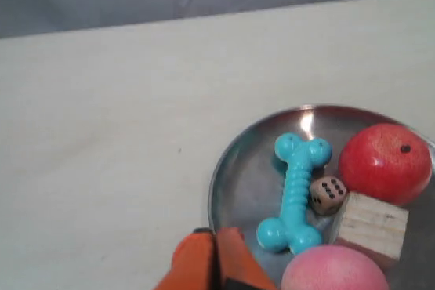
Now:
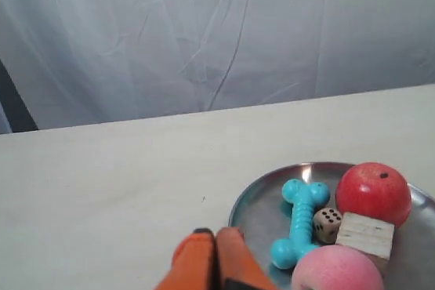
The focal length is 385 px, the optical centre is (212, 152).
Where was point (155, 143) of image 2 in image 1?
[121, 66]
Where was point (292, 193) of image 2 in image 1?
[287, 153]
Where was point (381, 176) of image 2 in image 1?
[401, 150]
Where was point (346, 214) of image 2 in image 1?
[351, 194]
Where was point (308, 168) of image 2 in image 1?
[309, 114]
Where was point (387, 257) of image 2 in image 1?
[397, 257]
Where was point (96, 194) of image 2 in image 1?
[48, 142]
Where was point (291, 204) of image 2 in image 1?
[284, 163]
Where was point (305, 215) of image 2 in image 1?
[301, 185]
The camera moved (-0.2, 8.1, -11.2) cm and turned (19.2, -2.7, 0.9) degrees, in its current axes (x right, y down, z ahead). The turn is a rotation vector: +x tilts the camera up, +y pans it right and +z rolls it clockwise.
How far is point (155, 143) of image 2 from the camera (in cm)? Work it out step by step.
In image 1: (121, 66)
Lens distortion: small
Without the rotation = (121, 66) rotated by (-19.2, 2.7, -0.9) degrees = (141, 198)
Disparity in y = 198 − 143 = 55 px
Pixels from centre = 198 − 152 = 46 px
Depth = (focal length × move down − pixels from centre × move ahead) ÷ disparity = (385 × 8.1 − 46 × (-11.2)) ÷ 55 = (3118.5 − (-515.2)) ÷ 55 = 3633.7 ÷ 55 = 66.1 cm
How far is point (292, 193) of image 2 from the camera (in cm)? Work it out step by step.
In image 1: (287, 153)
Lens distortion: small
Without the rotation = (287, 153) rotated by (-19.2, 2.7, -0.9) degrees = (312, 287)
Disparity in y = 287 − 193 = 94 px
Pixels from centre = 287 − 152 = 135 px
Depth = (focal length × move down − pixels from centre × move ahead) ÷ disparity = (385 × 8.1 − 135 × (-11.2)) ÷ 94 = (3118.5 − (-1512)) ÷ 94 = 4630.5 ÷ 94 = 49.3 cm
